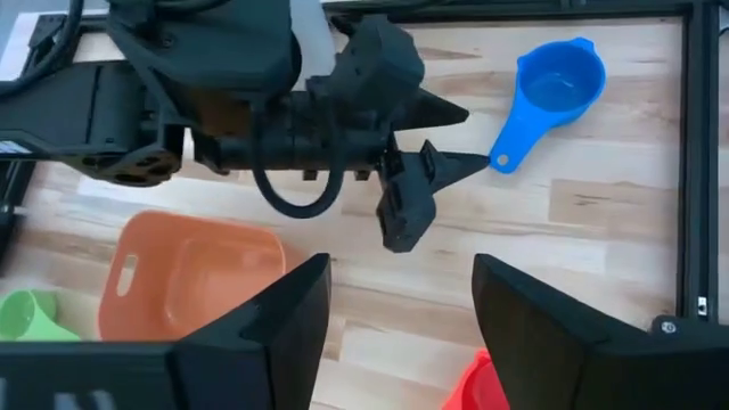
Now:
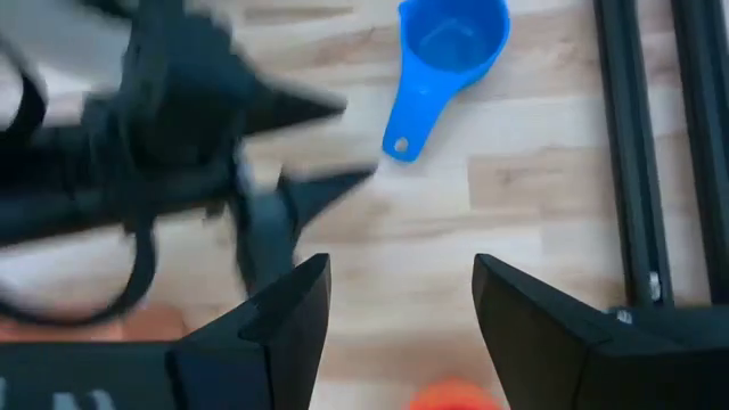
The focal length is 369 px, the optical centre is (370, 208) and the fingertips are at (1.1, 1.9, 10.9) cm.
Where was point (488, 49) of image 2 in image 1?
[584, 97]
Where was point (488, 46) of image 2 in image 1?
[585, 95]
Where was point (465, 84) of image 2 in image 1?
[560, 122]
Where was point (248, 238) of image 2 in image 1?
[399, 180]
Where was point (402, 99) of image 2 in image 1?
[509, 126]
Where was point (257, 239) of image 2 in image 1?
[406, 182]
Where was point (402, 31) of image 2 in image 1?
[518, 75]
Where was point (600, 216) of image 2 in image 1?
[662, 245]
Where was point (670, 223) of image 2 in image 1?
[723, 261]
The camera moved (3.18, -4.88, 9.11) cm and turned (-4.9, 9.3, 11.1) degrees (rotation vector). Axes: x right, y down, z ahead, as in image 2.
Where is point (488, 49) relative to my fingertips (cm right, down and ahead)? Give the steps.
Same point in image 1: (584, 97)
Lens distortion: small
With the camera's turn undone = (584, 97) rotated by (4.9, -9.3, -11.1) degrees = (490, 39)
Shift in y = 39 − 49 = -10 px
Pixels from centre = 39 − 208 = -169 px
Depth = (focal length × move down − pixels from centre × move ahead) / shift = (369 × (-4.88) − (-169) × 9.11) / (-10) = (-1800.72 − (-1539.59)) / (-10) = -261.13 / (-10) = 26.1 cm
Right of the camera = (x − centre x) × depth / focal length = (488 − 370) × 26.1 / 369 = 8.3 cm
Down from the camera = (y − centre y) × depth / focal length = (49 − 208) × 26.1 / 369 = -11.2 cm
From the fingertips = (right, down, depth) − fingertips = (8.3, -11.2, 26.1) − (1.1, 1.9, 10.9) = (7.2, -13.1, 15.2) cm
Between the fingers? no
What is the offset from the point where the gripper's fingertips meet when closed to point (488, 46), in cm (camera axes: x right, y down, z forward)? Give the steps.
Same point in image 1: (585, 95)
Lens distortion: small
With the camera's turn undone = (585, 95) rotated by (4.9, -9.3, -11.1) degrees = (490, 37)
Shift in y = 37 − 46 = -9 px, too small to triangulate
Depth by eye ≈ 27.0 cm
Right of the camera ≈ 8.7 cm
Down from the camera ≈ -12.0 cm
From the fingertips = (right, down, depth) − fingertips = (8.7, -12.0, 27.0) − (1.1, 1.9, 10.9) = (7.6, -13.9, 16.1) cm
Between the fingers? no
